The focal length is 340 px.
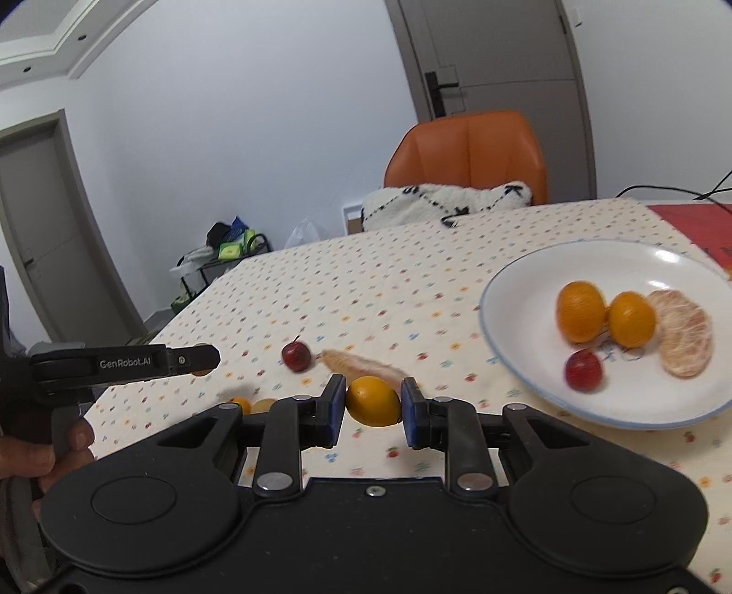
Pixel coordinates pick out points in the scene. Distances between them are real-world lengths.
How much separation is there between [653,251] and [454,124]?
0.834 meters

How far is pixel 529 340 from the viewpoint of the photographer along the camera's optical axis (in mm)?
223

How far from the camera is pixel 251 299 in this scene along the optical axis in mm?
442

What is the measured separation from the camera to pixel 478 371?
0.735 feet

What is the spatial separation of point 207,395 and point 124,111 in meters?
2.566

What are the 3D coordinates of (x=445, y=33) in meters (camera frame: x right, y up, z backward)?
(0.336, 1.292, -1.239)

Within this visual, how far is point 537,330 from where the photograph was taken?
0.756ft

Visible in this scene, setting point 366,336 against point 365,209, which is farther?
point 365,209

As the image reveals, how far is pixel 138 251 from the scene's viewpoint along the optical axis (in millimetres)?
2229

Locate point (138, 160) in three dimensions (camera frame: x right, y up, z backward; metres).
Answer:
(-1.675, 0.996, -1.827)

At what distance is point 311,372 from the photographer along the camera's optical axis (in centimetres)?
27.1

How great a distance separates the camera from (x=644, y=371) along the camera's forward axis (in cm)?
16.6

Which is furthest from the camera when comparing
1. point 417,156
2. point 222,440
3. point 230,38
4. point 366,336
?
point 230,38

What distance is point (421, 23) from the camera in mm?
1232

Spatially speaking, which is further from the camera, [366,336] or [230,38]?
[230,38]

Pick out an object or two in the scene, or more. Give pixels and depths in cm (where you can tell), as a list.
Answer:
- orange fruit (373,400): 12.3 cm
- white plate (513,293): 24.5 cm
- peeled citrus segment (685,332)
- brownish fruit (264,405)
- small red fruit (583,369): 16.7 cm

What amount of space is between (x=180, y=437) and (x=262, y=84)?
196.8cm

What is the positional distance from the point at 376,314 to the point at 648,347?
0.240m
